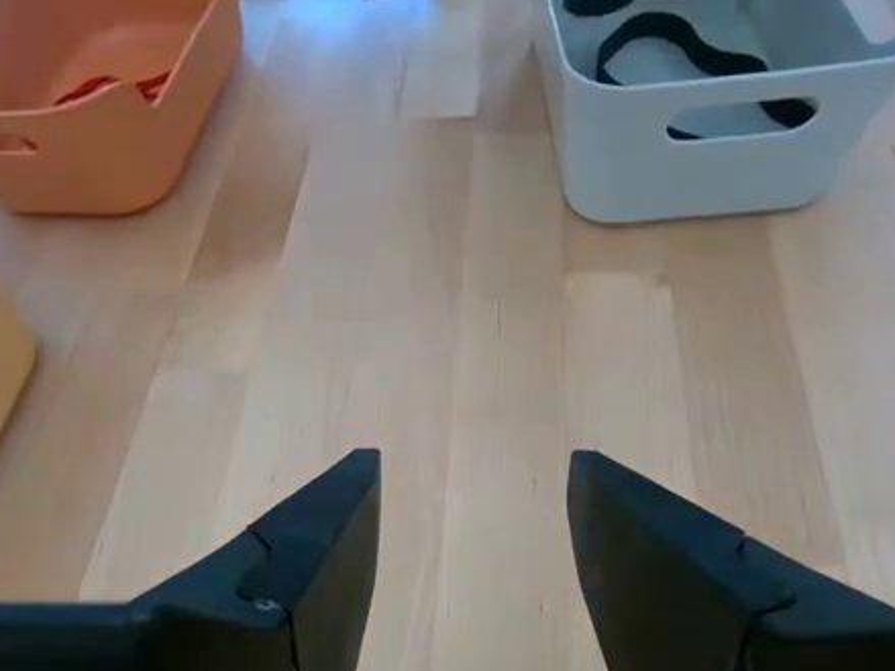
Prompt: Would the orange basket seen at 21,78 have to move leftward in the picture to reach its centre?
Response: no

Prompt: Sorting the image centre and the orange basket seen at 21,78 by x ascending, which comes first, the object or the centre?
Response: the object

